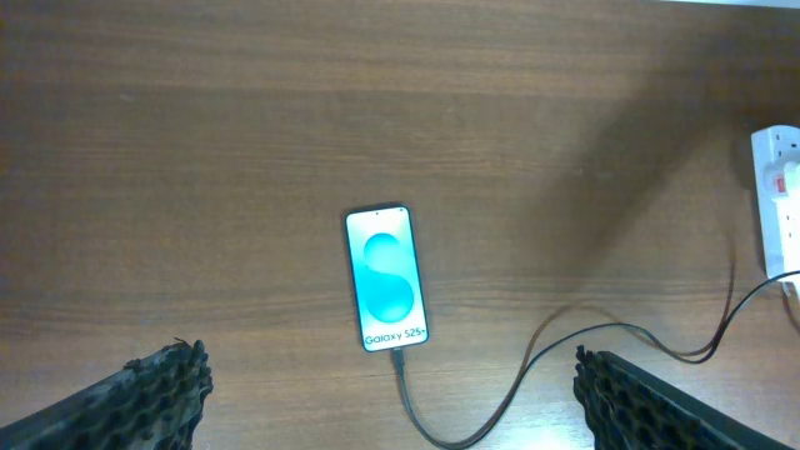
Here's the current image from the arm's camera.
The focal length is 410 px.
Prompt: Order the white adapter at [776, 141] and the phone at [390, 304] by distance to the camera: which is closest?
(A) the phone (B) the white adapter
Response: A

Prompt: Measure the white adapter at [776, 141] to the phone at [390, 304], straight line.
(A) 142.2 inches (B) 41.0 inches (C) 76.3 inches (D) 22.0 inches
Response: D

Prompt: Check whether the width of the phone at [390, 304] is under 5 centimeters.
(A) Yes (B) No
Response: B

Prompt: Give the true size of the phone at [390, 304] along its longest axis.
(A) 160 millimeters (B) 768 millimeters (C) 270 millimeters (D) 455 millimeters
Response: A

